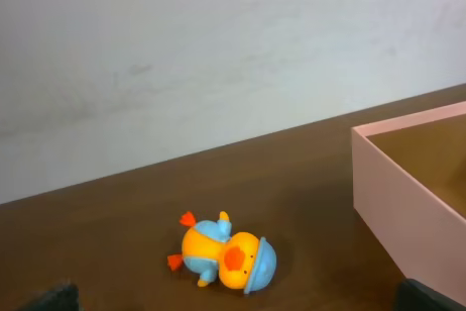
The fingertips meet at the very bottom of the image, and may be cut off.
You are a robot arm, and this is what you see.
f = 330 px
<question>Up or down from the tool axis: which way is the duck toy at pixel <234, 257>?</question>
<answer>For pointing at the duck toy at pixel <234, 257>, the required vertical shift in gripper coordinates is down.</answer>
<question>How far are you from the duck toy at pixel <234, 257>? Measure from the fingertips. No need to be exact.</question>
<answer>The duck toy at pixel <234, 257> lies roughly 20 cm from the fingertips.</answer>
